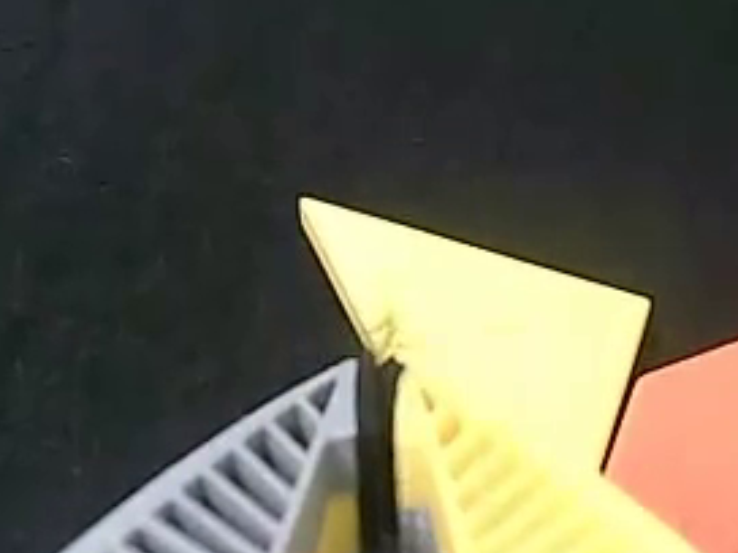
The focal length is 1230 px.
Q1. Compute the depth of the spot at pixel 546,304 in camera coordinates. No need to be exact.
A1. 22 centimeters

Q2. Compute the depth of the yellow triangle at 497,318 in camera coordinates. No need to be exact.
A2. 22 centimeters

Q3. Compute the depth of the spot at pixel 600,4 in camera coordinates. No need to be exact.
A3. 28 centimeters

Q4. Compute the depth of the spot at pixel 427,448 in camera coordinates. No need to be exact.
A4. 12 centimeters

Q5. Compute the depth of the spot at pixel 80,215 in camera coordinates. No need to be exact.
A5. 24 centimeters

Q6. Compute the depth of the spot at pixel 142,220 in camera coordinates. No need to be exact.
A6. 24 centimeters

